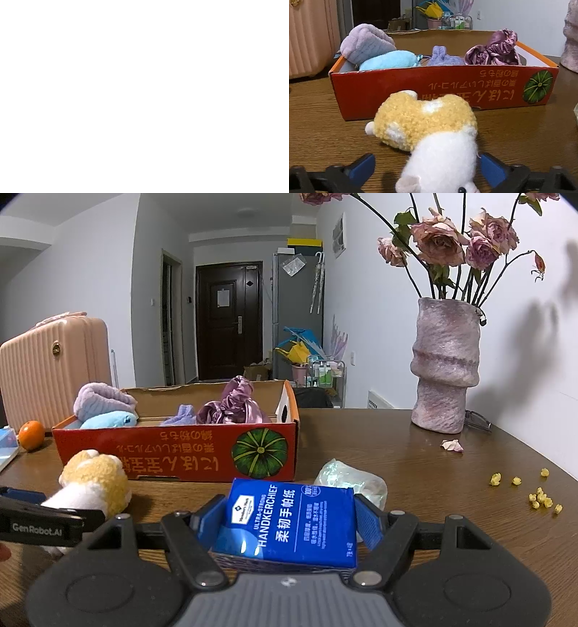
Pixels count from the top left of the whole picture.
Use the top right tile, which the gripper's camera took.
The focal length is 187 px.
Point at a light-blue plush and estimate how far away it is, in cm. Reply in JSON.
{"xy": [389, 61], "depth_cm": 22.4}
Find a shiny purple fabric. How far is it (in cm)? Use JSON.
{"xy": [496, 51], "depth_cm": 29.1}
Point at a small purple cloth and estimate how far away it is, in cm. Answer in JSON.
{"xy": [444, 58], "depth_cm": 32.1}
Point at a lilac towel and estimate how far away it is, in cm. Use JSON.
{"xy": [365, 44], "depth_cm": 23.0}
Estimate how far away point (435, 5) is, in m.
2.222
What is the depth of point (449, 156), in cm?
13.2
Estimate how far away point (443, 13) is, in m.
2.006
